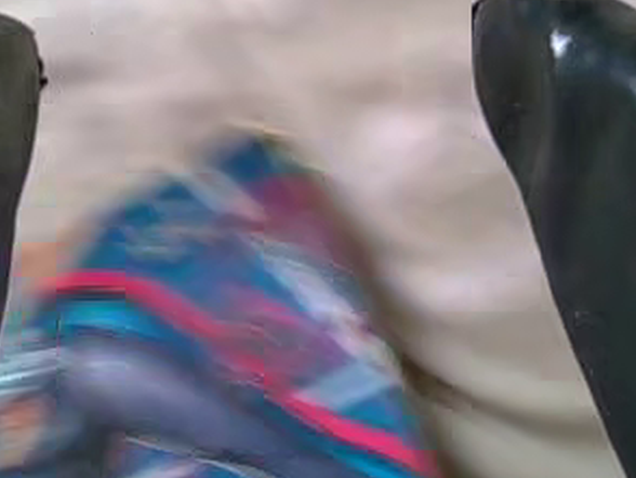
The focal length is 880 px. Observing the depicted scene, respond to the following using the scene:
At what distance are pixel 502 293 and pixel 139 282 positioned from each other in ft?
0.324

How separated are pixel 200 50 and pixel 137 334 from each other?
0.328 feet

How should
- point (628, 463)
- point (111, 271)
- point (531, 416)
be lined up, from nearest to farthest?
1. point (628, 463)
2. point (531, 416)
3. point (111, 271)

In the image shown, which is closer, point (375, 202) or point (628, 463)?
point (628, 463)

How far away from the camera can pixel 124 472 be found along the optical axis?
22.0 centimetres

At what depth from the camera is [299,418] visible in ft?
0.698

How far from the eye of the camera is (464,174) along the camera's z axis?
230mm

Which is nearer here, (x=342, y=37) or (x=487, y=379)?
(x=487, y=379)

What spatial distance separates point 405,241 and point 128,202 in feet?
0.283

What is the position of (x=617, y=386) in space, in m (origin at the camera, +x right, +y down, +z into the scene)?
(0.025, 0.012, 0.078)

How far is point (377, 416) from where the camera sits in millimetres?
208

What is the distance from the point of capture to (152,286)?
0.241 m

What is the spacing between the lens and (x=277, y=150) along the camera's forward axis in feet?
0.826

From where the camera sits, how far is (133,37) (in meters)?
0.294

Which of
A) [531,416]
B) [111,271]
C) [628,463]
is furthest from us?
[111,271]

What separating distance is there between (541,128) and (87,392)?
17.6 centimetres

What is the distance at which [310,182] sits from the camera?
244 mm

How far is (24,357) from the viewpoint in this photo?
0.243m

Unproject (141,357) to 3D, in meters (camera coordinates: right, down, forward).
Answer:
(-0.047, 0.031, 0.231)

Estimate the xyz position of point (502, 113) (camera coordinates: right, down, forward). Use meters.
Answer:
(0.020, -0.014, 0.097)

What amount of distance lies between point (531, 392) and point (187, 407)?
83 millimetres

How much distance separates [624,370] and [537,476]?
12.7 centimetres
